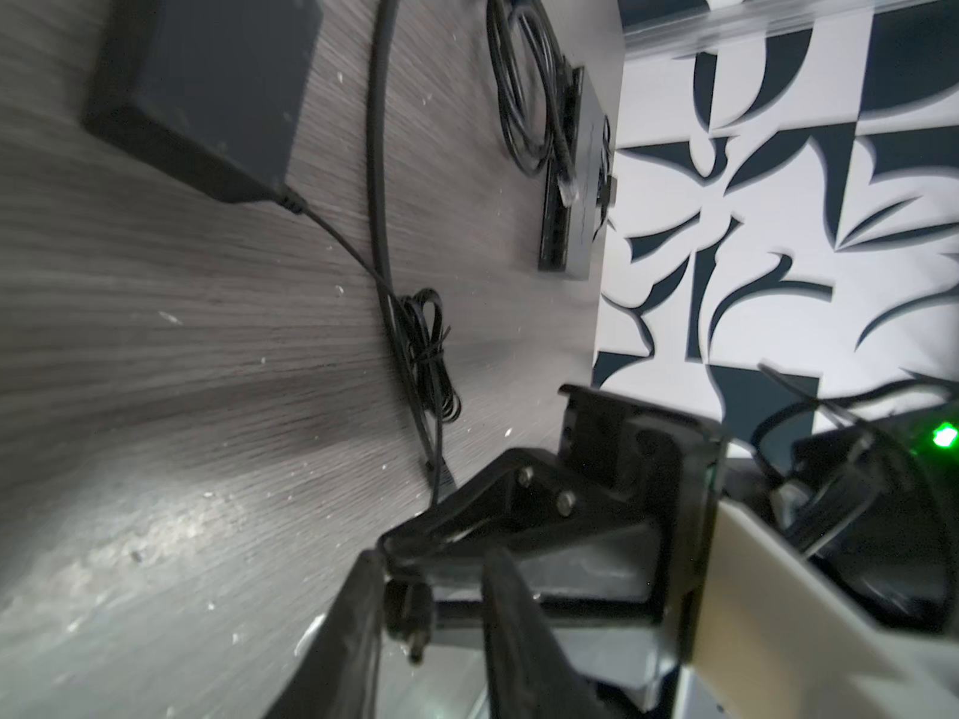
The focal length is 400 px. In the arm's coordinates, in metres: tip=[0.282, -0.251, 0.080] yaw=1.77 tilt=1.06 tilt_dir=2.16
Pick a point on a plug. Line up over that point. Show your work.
Plug: at (410, 622)
Spot straight below the gripper: (244, 500)
Offset right in the picture ~ -0.003 m
Offset up in the picture ~ -0.010 m
Picture right, in the arm's axes = (cos(yaw), sin(yaw)) = (cos(1.77), sin(1.77)) = (-0.198, 0.980)
Picture up, in the arm's axes = (-sin(yaw), cos(yaw)) = (-0.980, -0.198)
Move = offset right * picture right + offset up * picture up = -0.003 * (-0.198, 0.980) + (-0.010) * (-0.980, -0.198) = (0.010, -0.001) m
Goal = tip + move = (0.282, -0.251) + (0.010, -0.001) = (0.292, -0.252) m
Length of the move = sqrt(0.010**2 + (-0.001)**2) = 0.010 m
Lined up to begin with (within 0.02 m)? 0.010 < 0.02, so yes
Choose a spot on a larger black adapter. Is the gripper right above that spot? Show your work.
Larger black adapter: at (213, 93)
Spot straight below the gripper: (244, 500)
Offset right in the picture ~ -0.021 m
Offset up in the picture ~ 0.100 m
Picture right, in the arm's axes = (cos(yaw), sin(yaw)) = (cos(1.77), sin(1.77)) = (-0.198, 0.980)
Picture up, in the arm's axes = (-sin(yaw), cos(yaw)) = (-0.980, -0.198)
Move = offset right * picture right + offset up * picture up = -0.021 * (-0.198, 0.980) + 0.100 * (-0.980, -0.198) = (-0.094, -0.040) m
Goal = tip + move = (0.282, -0.251) + (-0.094, -0.040) = (0.188, -0.291) m
Length of the move = sqrt((-0.094)**2 + (-0.040)**2) = 0.102 m
Lined up (within 0.02 m)? 0.102 >= 0.02, so no
